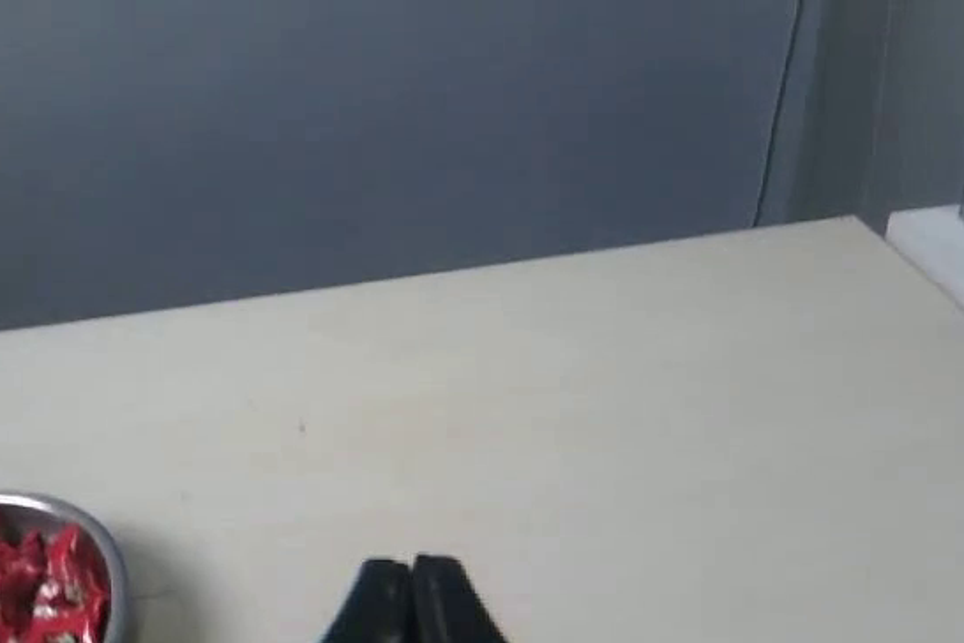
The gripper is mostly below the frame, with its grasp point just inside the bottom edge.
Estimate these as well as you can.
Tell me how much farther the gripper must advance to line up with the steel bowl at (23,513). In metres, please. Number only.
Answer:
0.317
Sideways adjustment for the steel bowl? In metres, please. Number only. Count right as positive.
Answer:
-0.206
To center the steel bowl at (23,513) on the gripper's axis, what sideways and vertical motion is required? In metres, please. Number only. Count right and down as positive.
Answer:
[-0.206, 0.156]
